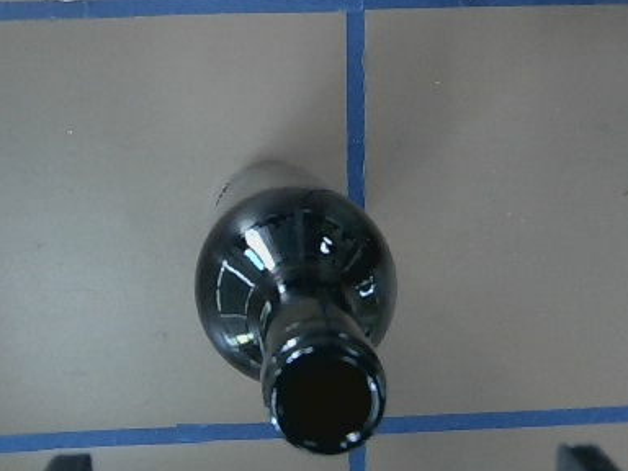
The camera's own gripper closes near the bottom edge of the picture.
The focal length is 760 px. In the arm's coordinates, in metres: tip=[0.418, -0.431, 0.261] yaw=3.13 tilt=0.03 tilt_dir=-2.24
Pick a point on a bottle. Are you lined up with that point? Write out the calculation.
Bottle: pixel (295, 277)
Going straight down, the gripper lands at: (316, 442)
Offset right in the image ≈ 0.000 m
Offset up in the image ≈ 0.025 m
Image right, in the arm's axes = (cos(yaw), sin(yaw)) = (cos(3.13), sin(3.13)) = (-1.000, 0.012)
Image up, in the arm's axes = (-sin(yaw), cos(yaw)) = (-0.012, -1.000)
Move = offset right × image right + offset up × image up = 0.000 × (-1.000, 0.012) + 0.025 × (-0.012, -1.000) = (0.000, -0.025) m
Target = tip + move = (0.418, -0.431) + (0.000, -0.025) = (0.418, -0.456) m
Distance to move = √(0.000² + (-0.025)²) = 0.025 m
Lined up (within 0.02 m)? 0.025 ≥ 0.02, so no
